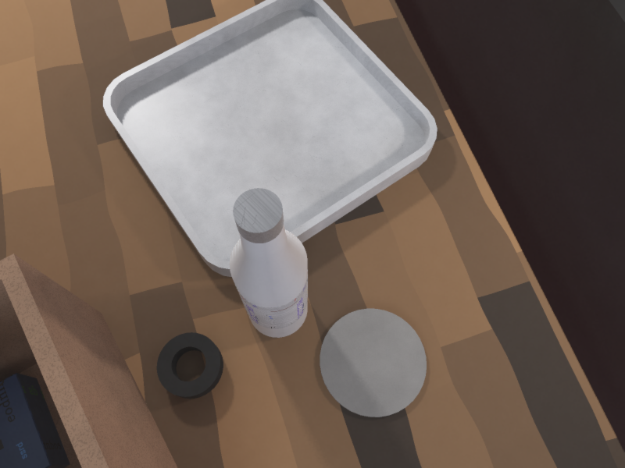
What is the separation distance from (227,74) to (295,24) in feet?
0.379

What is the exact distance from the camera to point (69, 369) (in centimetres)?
34.3

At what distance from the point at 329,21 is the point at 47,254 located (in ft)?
1.415

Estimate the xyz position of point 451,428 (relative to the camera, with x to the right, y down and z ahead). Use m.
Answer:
(0.129, 0.181, 0.483)

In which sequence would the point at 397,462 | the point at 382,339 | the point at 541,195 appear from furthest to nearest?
the point at 541,195
the point at 382,339
the point at 397,462

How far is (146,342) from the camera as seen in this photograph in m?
0.512

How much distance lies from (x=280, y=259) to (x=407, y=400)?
22.1 centimetres

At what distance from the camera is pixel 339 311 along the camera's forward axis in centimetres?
52.5

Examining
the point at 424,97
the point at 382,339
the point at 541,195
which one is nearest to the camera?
the point at 382,339

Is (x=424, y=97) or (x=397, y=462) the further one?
(x=424, y=97)

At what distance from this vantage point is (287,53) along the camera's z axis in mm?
650

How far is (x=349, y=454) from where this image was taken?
47.3 cm

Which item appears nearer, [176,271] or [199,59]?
[176,271]

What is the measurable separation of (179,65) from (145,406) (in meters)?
0.402

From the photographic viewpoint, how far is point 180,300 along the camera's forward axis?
0.528 m

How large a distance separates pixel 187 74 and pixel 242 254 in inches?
14.19

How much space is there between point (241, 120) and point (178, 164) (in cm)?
9.1

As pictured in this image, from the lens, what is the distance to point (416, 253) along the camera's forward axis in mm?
550

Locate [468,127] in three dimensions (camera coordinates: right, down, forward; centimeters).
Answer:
(26.3, -18.0, 87.6)

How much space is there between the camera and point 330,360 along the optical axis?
502 millimetres

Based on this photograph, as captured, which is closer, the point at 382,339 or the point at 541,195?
the point at 382,339

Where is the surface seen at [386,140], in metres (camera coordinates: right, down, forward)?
(0.086, -0.109, 0.602)

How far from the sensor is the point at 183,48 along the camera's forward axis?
2.045 feet
